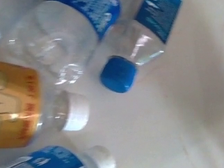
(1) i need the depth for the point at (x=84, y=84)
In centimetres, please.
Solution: It's about 26.7cm away.
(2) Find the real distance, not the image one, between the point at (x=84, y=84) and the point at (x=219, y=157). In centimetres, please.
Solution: 21.7cm or so.
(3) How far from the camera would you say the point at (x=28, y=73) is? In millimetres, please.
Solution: It's about 193mm away.
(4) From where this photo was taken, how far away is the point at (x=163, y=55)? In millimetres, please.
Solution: I'd say 325mm.
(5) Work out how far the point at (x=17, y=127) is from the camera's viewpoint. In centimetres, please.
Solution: Roughly 18.2cm from the viewpoint.
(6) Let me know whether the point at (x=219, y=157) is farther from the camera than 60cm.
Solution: no
